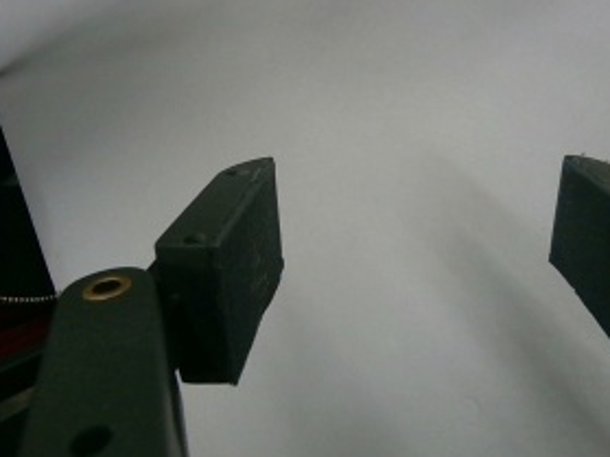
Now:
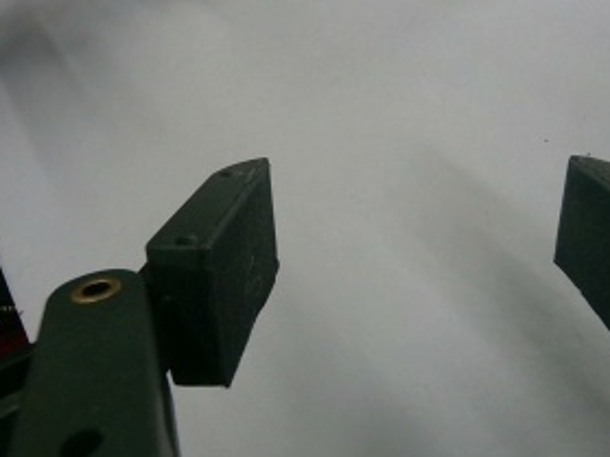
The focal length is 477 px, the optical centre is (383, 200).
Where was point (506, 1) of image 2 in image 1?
[567, 16]
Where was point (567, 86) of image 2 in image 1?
out of view
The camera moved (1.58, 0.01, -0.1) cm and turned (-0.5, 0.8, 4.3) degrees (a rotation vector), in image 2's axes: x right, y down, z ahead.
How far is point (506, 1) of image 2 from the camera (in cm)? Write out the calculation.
Match in image 1: (567, 16)
Lens distortion: small
With the camera's turn undone = (567, 16) rotated by (0.5, -0.8, -4.3) degrees = (546, -1)
Shift in x = 546 - 506 = 40 px
Pixels from centre = 546 - 383 = 163 px
Depth = (focal length * move right - pixels from centre * move ahead) / shift = (477 * 1.58 - 163 * (-0.1)) / 40 = (753.66 - (-16.3)) / 40 = 769.96 / 40 = 19.2 cm
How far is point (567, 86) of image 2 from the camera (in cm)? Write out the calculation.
Match in image 1: out of view, so can't triangulate
Depth by eye ~ 16.4 cm
